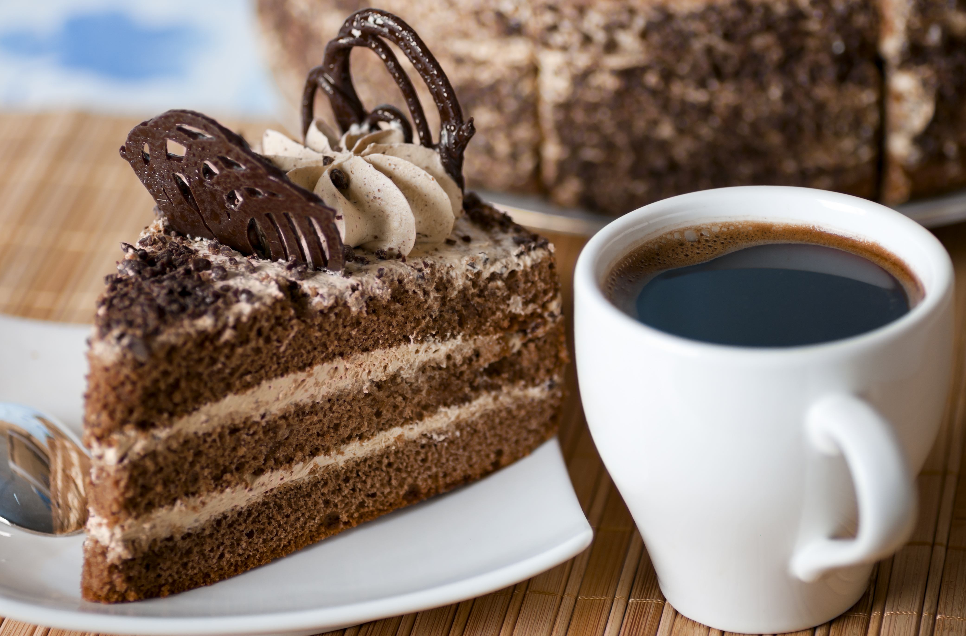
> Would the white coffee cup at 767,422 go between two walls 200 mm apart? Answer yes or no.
yes
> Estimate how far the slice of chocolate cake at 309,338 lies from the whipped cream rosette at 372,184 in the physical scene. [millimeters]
35
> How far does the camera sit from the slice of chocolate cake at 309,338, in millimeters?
290
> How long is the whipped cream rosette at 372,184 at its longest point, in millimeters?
42
